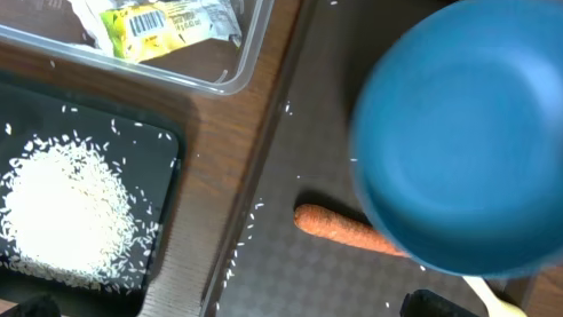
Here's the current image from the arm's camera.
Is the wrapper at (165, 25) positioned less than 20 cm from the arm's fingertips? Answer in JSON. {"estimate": false}
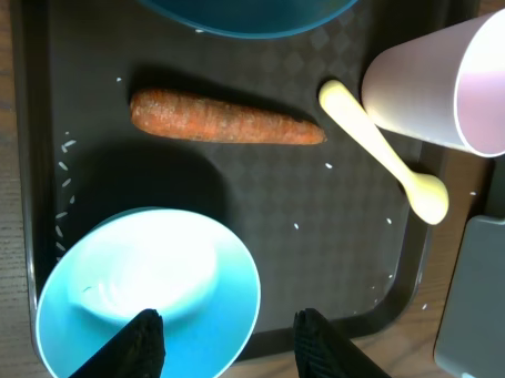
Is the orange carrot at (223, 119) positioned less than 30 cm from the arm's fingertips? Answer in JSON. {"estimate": true}
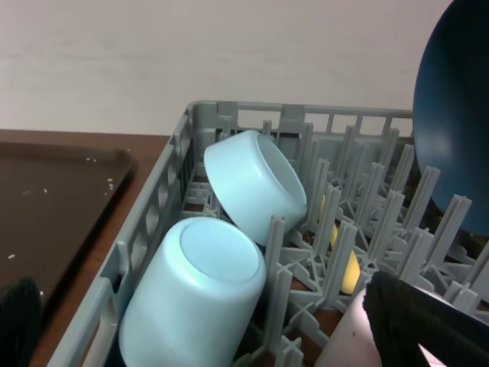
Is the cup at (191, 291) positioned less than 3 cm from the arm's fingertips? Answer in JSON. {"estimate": false}
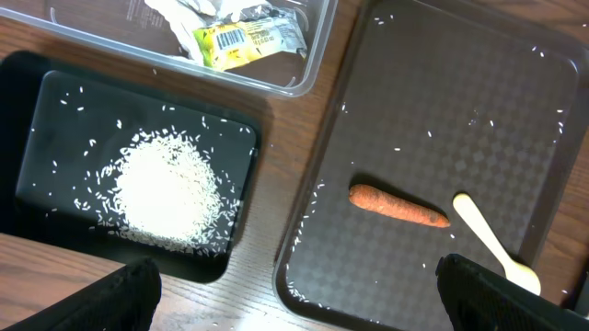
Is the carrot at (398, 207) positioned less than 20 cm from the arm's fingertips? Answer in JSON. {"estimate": false}
